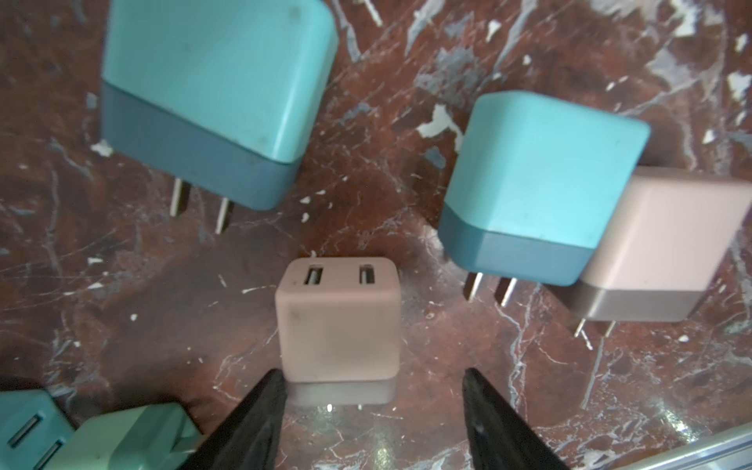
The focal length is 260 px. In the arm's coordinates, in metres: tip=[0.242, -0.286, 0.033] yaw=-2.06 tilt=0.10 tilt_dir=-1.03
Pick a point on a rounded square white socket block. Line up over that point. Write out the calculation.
Rounded square white socket block: at (338, 317)
Going straight down, the gripper lands at: (372, 386)
Gap right in the image ≈ -0.011 m
Gap up in the image ≈ 0.028 m
Image right, in the arm's axes = (cos(yaw), sin(yaw)) = (cos(-2.06), sin(-2.06)) = (-0.470, -0.883)
Image up, in the arm's axes = (-sin(yaw), cos(yaw)) = (0.883, -0.470)
Move = gap right × image right + gap up × image up = -0.011 × (-0.470, -0.883) + 0.028 × (0.883, -0.470) = (0.030, -0.003) m
Goal = tip + move = (0.242, -0.286) + (0.030, -0.003) = (0.272, -0.289) m
Distance to move = √(0.030² + (-0.003)²) = 0.030 m
Lined up to begin with (within 0.02 m)? 0.030 ≥ 0.02, so no
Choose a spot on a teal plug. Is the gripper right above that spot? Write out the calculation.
Teal plug: at (549, 155)
Going straight down, the gripper lands at: (372, 386)
Gap right in the image ≈ 0.044 m
Gap up in the image ≈ 0.074 m
Image right, in the arm's axes = (cos(yaw), sin(yaw)) = (cos(-2.06), sin(-2.06)) = (-0.470, -0.883)
Image up, in the arm's axes = (-sin(yaw), cos(yaw)) = (0.883, -0.470)
Move = gap right × image right + gap up × image up = 0.044 × (-0.470, -0.883) + 0.074 × (0.883, -0.470) = (0.045, -0.074) m
Goal = tip + move = (0.242, -0.286) + (0.045, -0.074) = (0.287, -0.360) m
Distance to move = √(0.045² + (-0.074)²) = 0.087 m
Lined up (within 0.02 m)? 0.087 ≥ 0.02, so no
